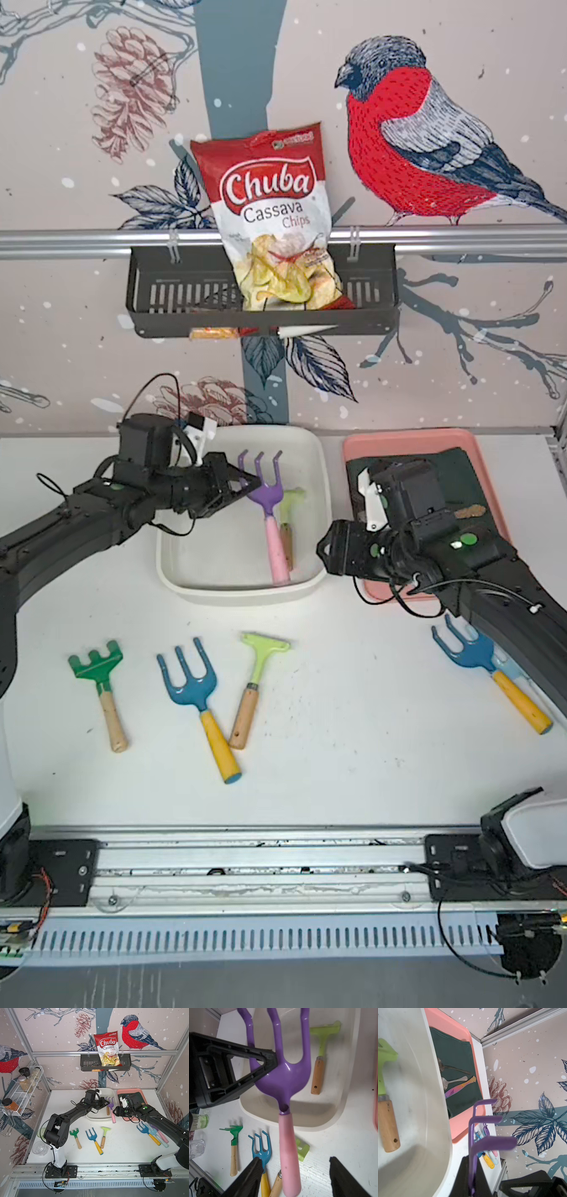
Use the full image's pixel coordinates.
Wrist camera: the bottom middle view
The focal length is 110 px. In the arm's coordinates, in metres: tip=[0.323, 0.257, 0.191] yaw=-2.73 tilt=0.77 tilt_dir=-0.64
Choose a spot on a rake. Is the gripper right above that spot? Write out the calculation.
Rake: pixel (286, 1076)
Where the gripper would land: (326, 1137)
Gap right in the picture ≈ -0.015 m
Gap up in the picture ≈ 0.082 m
Picture right, in the arm's axes = (cos(yaw), sin(yaw)) = (cos(-2.73), sin(-2.73)) = (-0.916, -0.400)
Picture up, in the arm's axes = (-sin(yaw), cos(yaw)) = (0.400, -0.916)
Move = gap right · picture right + gap up · picture up = -0.015 · (-0.916, -0.400) + 0.082 · (0.400, -0.916) = (0.047, -0.069) m
New position = tip + move = (0.323, 0.257) + (0.047, -0.069) = (0.370, 0.188) m
Length of the move = √(0.047² + (-0.069)²) = 0.083 m
Lined up (within 0.02 m)? 0.083 ≥ 0.02, so no
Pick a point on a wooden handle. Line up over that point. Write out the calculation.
Wooden handle: pixel (320, 1057)
Where the gripper would land: (326, 1137)
Gap right in the picture ≈ -0.002 m
Gap up in the picture ≈ 0.183 m
Picture right, in the arm's axes = (cos(yaw), sin(yaw)) = (cos(-2.73), sin(-2.73)) = (-0.916, -0.400)
Picture up, in the arm's axes = (-sin(yaw), cos(yaw)) = (0.400, -0.916)
Move = gap right · picture right + gap up · picture up = -0.002 · (-0.916, -0.400) + 0.183 · (0.400, -0.916) = (0.075, -0.167) m
New position = tip + move = (0.323, 0.257) + (0.075, -0.167) = (0.398, 0.090) m
Length of the move = √(0.075² + (-0.167)²) = 0.183 m
Lined up to begin with (within 0.02 m)? 0.183 ≥ 0.02, so no
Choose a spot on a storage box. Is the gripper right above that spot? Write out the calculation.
Storage box: pixel (343, 1099)
Where the gripper would land: (326, 1137)
Gap right in the picture ≈ 0.043 m
Gap up in the picture ≈ 0.069 m
Picture right, in the arm's axes = (cos(yaw), sin(yaw)) = (cos(-2.73), sin(-2.73)) = (-0.916, -0.400)
Picture up, in the arm's axes = (-sin(yaw), cos(yaw)) = (0.400, -0.916)
Move = gap right · picture right + gap up · picture up = 0.043 · (-0.916, -0.400) + 0.069 · (0.400, -0.916) = (-0.012, -0.080) m
New position = tip + move = (0.323, 0.257) + (-0.012, -0.080) = (0.311, 0.177) m
Length of the move = √((-0.012)² + (-0.080)²) = 0.081 m
Lined up (within 0.02 m)? 0.081 ≥ 0.02, so no
